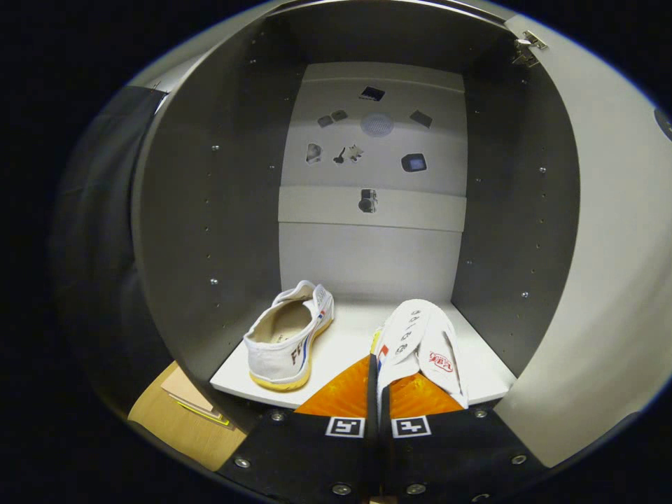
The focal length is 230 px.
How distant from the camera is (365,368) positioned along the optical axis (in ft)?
0.381

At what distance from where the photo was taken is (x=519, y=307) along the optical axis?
0.604ft

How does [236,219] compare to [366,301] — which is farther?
[366,301]

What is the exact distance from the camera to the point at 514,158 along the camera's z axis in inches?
7.62

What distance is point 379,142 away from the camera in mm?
362

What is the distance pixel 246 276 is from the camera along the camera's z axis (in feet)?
0.976

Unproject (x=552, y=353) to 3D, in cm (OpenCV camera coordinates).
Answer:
(17.2, 9.6, 10.4)

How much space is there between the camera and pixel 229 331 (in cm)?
24.5

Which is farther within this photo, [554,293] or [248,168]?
[248,168]

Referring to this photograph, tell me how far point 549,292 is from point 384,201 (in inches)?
11.67

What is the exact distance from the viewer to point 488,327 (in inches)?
9.70

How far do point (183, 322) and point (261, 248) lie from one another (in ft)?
0.640

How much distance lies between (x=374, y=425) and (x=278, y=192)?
40.2 cm

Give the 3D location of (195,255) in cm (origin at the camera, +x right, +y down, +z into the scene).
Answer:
(-13.8, 0.2, 19.3)

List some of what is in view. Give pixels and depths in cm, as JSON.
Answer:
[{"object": "white back panel", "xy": [372, 175], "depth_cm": 37.3}, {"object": "shoe cabinet", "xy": [200, 210], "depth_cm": 19.5}, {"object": "white canvas shoe", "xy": [288, 339], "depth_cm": 18.4}, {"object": "grey cabinet side walls", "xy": [514, 210], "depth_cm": 20.7}]

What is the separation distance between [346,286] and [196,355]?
0.980 ft

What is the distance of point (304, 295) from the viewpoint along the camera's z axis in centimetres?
26.4

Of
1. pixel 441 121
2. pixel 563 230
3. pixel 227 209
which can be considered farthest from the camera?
pixel 441 121
